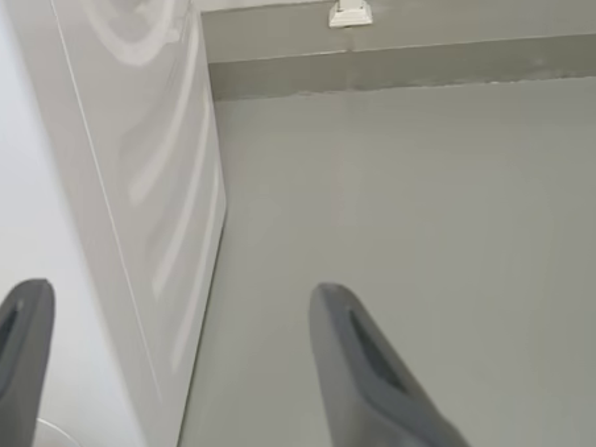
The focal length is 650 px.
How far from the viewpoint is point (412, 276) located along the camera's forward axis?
0.744m

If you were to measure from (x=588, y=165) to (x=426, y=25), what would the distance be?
37.6cm

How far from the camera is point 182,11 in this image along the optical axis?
602 millimetres

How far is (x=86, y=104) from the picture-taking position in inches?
14.18

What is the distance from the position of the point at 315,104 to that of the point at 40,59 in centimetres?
79.6

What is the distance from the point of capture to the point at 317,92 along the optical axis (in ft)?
3.640

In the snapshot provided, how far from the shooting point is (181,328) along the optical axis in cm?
58.6

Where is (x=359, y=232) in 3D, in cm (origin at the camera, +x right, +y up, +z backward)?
(7.0, -1.1, -81.1)

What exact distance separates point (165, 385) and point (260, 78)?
684 mm

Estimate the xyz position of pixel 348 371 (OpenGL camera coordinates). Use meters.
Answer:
(0.006, -0.019, -0.089)

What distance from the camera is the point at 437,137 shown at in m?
0.973

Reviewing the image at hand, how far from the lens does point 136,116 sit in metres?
0.456

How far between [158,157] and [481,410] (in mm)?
349

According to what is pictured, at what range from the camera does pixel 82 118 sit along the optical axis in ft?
1.170

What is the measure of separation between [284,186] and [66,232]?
0.559m

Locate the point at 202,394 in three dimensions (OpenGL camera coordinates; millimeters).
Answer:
(-92, -164, -621)

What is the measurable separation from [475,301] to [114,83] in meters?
0.453

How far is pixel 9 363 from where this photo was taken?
7.8 centimetres
